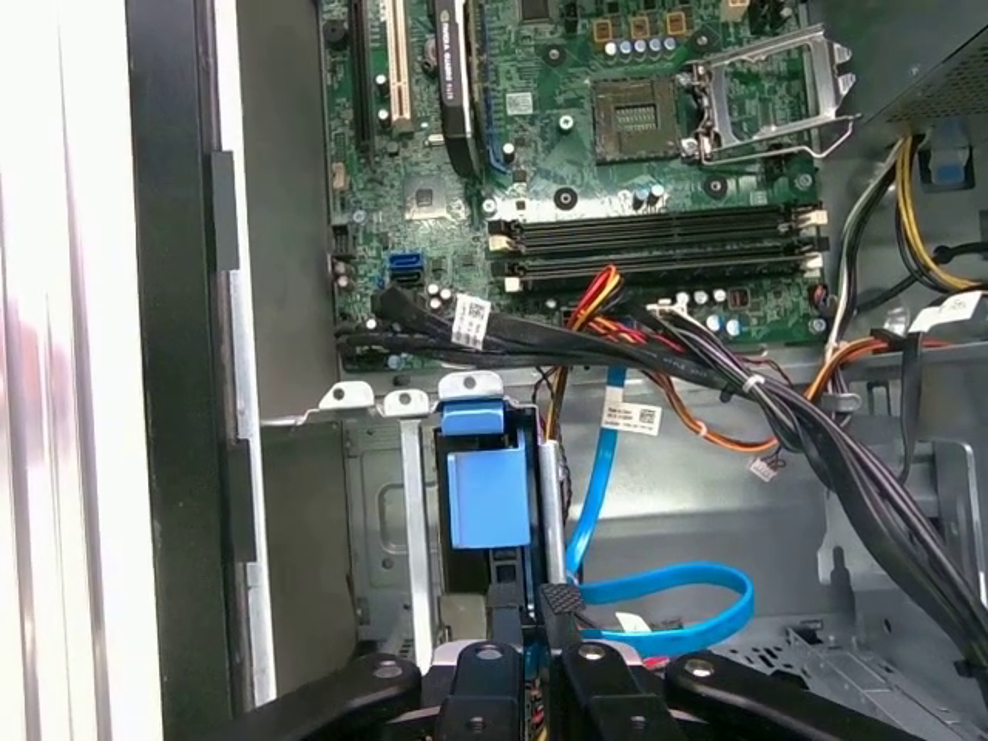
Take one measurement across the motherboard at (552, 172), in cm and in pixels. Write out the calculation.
True size: about 24.4 cm
Edge pixels: (329, 172), (815, 172)
Size in the image = 815 - 329 = 486 px
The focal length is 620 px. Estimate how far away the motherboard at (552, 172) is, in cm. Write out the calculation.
Depth = focal length * true size / size in the image = 620 * 24.4 / 486 = 31.1 cm
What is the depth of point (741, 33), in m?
0.307
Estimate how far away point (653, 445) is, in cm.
31.9
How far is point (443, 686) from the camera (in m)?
0.109
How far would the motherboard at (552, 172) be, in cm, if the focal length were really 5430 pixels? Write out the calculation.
Depth = focal length * true size / size in the image = 5430 * 24.4 / 486 = 272.6 cm
